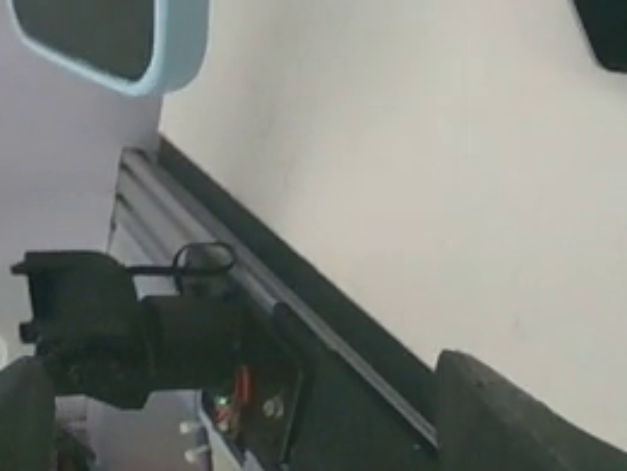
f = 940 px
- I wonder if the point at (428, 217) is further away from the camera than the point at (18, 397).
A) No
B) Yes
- B)
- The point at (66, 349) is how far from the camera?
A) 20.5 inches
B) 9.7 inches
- A)
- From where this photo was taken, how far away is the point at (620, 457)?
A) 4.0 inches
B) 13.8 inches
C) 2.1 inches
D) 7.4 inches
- A)
